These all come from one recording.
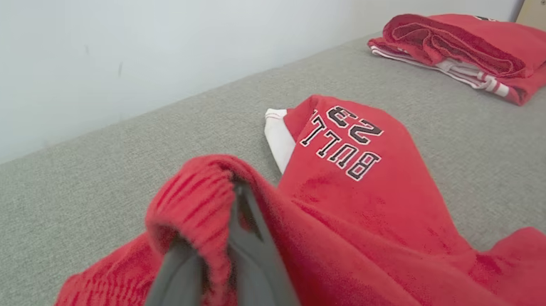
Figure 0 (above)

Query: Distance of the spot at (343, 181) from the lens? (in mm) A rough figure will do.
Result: 230 mm
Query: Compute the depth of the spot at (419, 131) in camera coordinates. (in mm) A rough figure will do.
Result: 319 mm
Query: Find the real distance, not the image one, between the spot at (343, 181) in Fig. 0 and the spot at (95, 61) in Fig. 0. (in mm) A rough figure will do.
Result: 366 mm
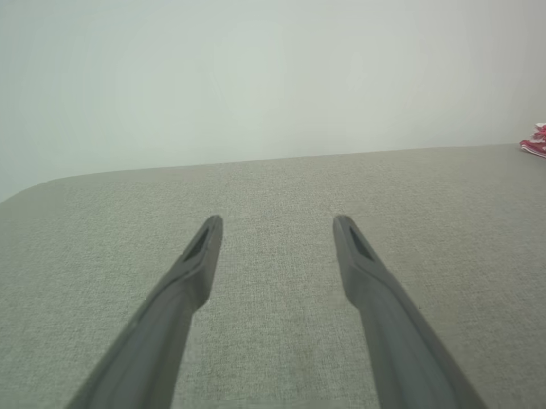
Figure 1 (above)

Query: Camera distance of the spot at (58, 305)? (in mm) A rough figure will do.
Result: 216 mm
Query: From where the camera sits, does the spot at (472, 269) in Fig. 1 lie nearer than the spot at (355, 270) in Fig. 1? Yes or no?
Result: no
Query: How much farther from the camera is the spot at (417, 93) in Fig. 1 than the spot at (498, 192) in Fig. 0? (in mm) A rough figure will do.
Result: 339 mm
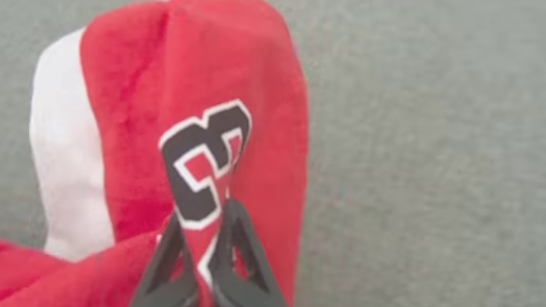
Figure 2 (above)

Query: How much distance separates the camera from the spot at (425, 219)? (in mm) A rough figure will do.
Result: 157 mm
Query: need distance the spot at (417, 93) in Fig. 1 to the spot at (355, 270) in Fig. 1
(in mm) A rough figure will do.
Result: 652 mm
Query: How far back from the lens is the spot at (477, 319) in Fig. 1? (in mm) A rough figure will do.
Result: 194 mm
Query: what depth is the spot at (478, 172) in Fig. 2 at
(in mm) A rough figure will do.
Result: 168 mm
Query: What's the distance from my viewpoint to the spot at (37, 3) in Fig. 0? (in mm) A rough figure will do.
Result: 356 mm
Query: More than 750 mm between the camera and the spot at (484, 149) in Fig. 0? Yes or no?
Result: no
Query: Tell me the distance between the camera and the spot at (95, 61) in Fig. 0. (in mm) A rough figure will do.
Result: 426 mm
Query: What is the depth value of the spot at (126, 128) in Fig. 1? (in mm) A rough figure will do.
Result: 556 mm
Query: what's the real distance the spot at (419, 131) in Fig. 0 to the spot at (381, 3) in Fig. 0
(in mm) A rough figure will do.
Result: 550 mm
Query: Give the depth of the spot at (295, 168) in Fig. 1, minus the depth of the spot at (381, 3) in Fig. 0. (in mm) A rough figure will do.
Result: -356 mm
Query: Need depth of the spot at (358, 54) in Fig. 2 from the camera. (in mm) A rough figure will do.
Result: 202 mm
